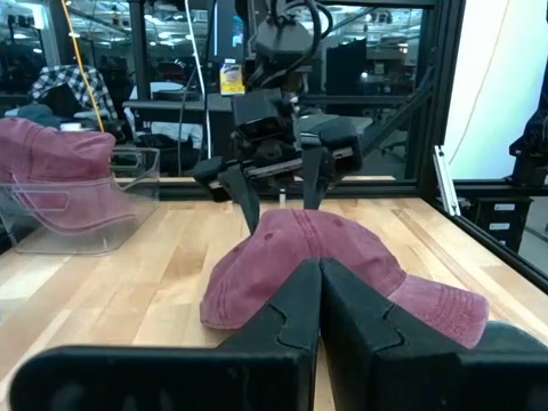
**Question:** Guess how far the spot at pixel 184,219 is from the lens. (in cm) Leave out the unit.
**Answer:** 66.3

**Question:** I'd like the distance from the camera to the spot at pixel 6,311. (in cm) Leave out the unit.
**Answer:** 41.0

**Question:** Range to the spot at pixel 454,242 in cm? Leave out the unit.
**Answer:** 57.2

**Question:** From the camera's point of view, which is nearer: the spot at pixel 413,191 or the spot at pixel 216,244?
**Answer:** spot at pixel 216,244

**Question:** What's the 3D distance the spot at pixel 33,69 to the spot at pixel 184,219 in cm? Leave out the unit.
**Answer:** 350.6

